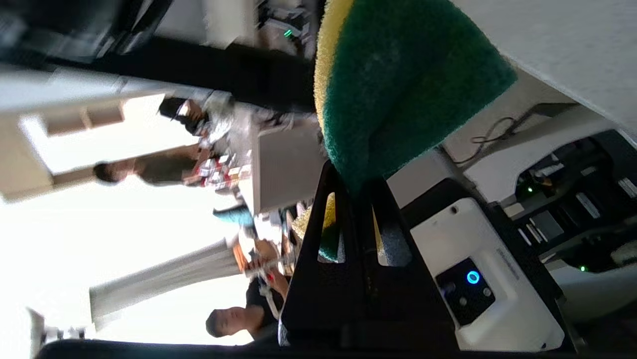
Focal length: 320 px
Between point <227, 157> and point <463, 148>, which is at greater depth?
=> point <227, 157>
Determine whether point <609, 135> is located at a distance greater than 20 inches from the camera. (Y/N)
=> Y
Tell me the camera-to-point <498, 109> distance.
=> roughly 41.5 inches
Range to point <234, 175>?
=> roughly 67.1 inches
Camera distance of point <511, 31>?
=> roughly 11.7 inches
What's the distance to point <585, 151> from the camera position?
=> roughly 32.6 inches
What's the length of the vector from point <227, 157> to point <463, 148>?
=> roughly 47.9 inches
